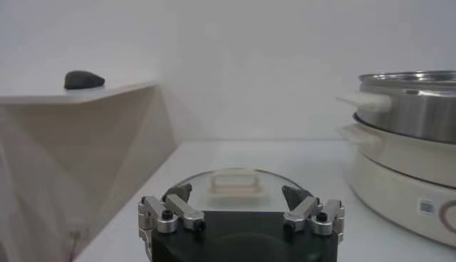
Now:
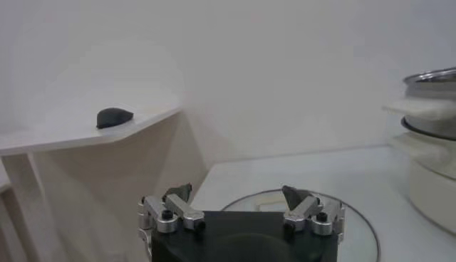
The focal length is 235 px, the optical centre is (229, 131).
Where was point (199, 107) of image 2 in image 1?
[174, 83]
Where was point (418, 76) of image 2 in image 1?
[373, 76]
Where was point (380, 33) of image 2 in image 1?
[353, 34]
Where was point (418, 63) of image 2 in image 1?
[383, 67]
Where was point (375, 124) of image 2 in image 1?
[339, 120]
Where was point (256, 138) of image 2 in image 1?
[227, 121]
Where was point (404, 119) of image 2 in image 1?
[355, 113]
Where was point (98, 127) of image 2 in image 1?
[66, 87]
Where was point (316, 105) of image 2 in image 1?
[287, 95]
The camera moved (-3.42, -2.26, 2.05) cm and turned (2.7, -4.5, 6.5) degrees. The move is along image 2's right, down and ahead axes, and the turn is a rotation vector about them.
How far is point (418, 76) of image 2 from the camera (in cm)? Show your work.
In image 1: (373, 76)
Lens distortion: small
With the camera's turn undone = (373, 76) rotated by (-2.7, 4.5, -6.5) degrees = (391, 67)
Shift in x = 391 - 418 = -27 px
Pixels from centre = 391 - 229 = 162 px
Depth = (focal length * move right - pixels from centre * move ahead) / shift = (235 * (-3.42) - 162 * 2.05) / (-27) = (-803.7 - 332.1) / (-27) = -1135.8 / (-27) = 42.1 cm
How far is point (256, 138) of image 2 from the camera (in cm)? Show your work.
In image 1: (227, 121)
Lens distortion: small
With the camera's turn undone = (227, 121) rotated by (-2.7, 4.5, -6.5) degrees = (245, 131)
Shift in x = 245 - 256 = -11 px
Pixels from centre = 245 - 229 = 16 px
Depth = (focal length * move right - pixels from centre * move ahead) / shift = (235 * (-3.42) - 16 * 2.05) / (-11) = (-803.7 - 32.8) / (-11) = -836.5 / (-11) = 76.0 cm
